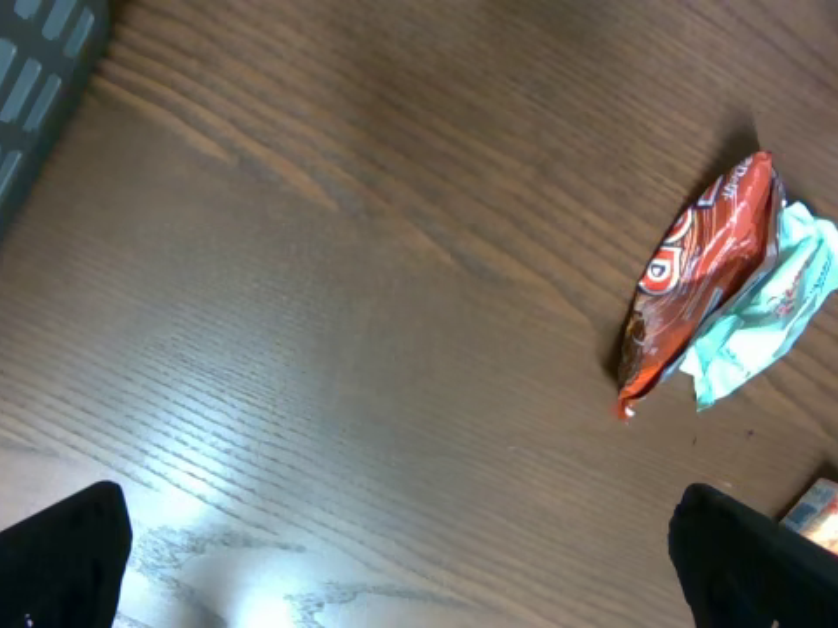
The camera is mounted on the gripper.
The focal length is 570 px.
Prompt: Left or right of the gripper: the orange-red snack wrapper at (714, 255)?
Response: right

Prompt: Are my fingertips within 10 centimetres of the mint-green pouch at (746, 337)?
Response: no

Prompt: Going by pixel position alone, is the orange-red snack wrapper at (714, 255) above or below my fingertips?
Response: above

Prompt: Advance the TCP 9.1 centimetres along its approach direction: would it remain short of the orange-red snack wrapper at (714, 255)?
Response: yes

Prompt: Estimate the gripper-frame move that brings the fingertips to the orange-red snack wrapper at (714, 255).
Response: 17.5 centimetres right / 3.5 centimetres down / 22.4 centimetres forward

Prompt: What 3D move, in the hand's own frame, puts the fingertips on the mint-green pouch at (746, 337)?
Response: 18.6 centimetres right / 7.1 centimetres down / 19.5 centimetres forward

